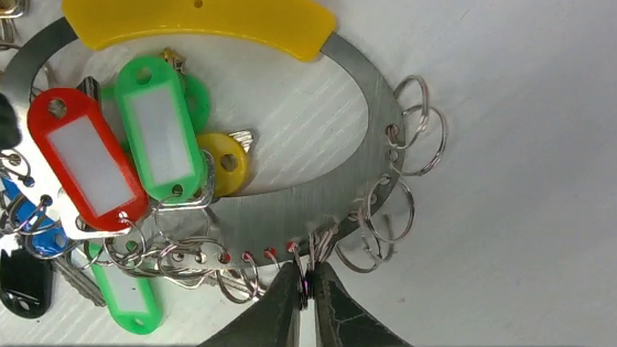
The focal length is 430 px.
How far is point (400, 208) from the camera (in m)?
0.153
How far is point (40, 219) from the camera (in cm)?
14.9
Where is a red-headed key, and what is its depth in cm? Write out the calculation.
Location: (68, 129)
Edges: (47, 91), (124, 219)
Size in the image = √((124 − 47)² + (219 − 91)²) = 149 px
Real size ≈ 4.5 cm
Distance = focal length × real size / size in the image = 430 × 4.5 / 149 = 13.0 cm
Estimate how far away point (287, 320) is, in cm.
10.2
